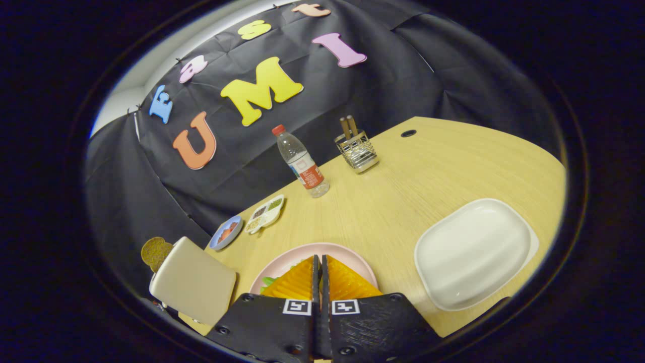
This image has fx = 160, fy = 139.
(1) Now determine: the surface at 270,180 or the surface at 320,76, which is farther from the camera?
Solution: surface at 270,180
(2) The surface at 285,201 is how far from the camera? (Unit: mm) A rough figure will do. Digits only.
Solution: 568
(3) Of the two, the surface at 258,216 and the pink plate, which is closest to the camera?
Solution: pink plate
